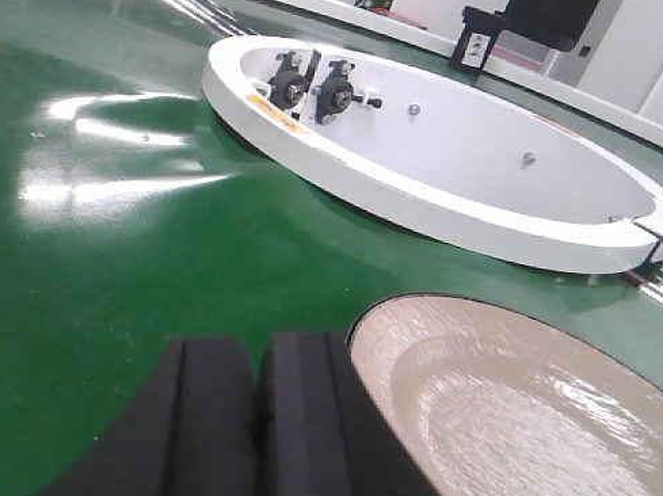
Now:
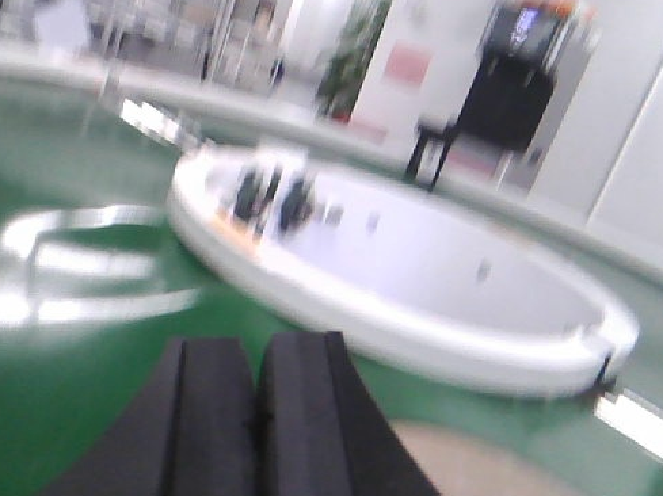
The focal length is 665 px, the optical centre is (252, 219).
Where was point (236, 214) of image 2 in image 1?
[272, 101]
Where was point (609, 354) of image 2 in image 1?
[658, 241]
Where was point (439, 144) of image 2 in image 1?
[485, 37]
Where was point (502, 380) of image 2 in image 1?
[546, 263]
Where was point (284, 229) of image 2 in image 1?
[321, 118]
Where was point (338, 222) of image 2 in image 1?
[378, 110]
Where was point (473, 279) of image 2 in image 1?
[517, 166]
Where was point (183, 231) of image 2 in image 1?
[220, 112]
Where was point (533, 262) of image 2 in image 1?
[581, 152]
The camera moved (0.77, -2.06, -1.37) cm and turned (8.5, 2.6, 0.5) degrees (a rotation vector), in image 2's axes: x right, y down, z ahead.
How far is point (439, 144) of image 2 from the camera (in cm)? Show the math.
Match in image 1: (485, 37)
Lens distortion: small
With the camera's turn undone = (485, 37) rotated by (-8.5, -2.6, -0.5) degrees = (444, 140)
Shift in x = 444 - 439 = 5 px, too small to triangulate
Depth ~ 150.7 cm
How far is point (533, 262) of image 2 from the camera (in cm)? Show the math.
Match in image 1: (581, 152)
Lens distortion: small
With the camera's turn undone = (581, 152) rotated by (-8.5, -2.6, -0.5) degrees = (543, 249)
Shift in y = 249 - 262 = -13 px
Pixels from centre = 249 - 219 = 30 px
Depth = (focal length * move down - pixels from centre * move ahead) / shift = (665 * (-2.06) - 30 * (-1.37)) / (-13) = (-1369.9 - (-41.1)) / (-13) = -1328.8 / (-13) = 102.2 cm
